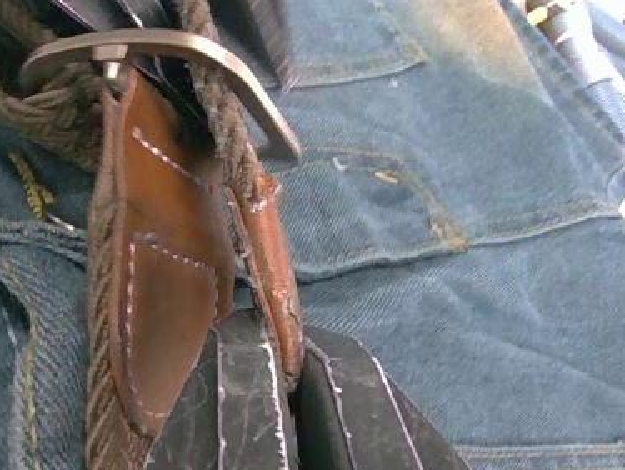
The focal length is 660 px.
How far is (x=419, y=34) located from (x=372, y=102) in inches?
2.88

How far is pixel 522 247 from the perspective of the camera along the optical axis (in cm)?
25.9

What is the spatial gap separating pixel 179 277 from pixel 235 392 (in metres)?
0.039

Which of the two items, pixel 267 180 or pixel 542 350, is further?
pixel 542 350

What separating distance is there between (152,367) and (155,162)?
34mm

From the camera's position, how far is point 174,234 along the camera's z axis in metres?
0.107

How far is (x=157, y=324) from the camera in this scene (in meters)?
0.099

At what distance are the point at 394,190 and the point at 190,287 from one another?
0.129 metres

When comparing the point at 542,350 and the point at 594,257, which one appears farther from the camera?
the point at 594,257

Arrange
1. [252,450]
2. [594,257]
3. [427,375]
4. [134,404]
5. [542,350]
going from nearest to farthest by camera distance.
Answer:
1. [252,450]
2. [134,404]
3. [427,375]
4. [542,350]
5. [594,257]

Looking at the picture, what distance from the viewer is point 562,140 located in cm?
31.8

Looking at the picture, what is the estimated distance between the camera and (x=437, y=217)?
0.234 meters

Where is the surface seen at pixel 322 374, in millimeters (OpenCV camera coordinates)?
(1, 16, 77)

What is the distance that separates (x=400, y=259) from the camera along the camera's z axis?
0.663 feet

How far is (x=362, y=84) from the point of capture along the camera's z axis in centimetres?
26.0

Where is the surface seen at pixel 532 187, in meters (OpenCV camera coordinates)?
(0.092, -0.020, 0.287)

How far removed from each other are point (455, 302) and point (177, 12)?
0.457ft

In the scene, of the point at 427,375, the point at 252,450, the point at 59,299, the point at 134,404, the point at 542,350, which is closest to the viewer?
the point at 252,450

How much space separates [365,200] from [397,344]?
4.9 centimetres

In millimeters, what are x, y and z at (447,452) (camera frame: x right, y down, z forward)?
(14, 23, 70)

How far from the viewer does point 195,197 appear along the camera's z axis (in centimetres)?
11.3

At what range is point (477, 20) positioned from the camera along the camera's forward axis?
335 mm

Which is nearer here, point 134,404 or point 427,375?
point 134,404
